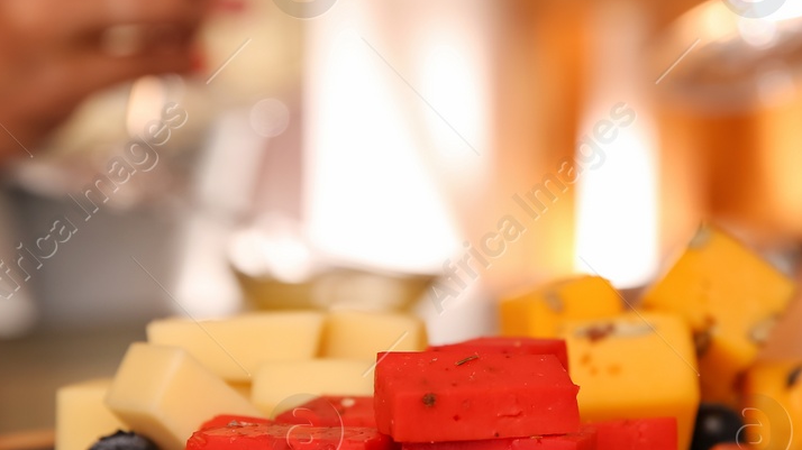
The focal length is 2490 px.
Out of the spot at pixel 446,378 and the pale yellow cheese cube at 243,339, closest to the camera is the spot at pixel 446,378.
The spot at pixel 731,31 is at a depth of 24.2 in.
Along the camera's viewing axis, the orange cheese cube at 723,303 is 16.4 in out.
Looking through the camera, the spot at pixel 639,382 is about 15.1 in away.
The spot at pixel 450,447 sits 13.8 in from the camera.
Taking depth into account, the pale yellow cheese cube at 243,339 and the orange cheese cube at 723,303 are 3.2 in apart.
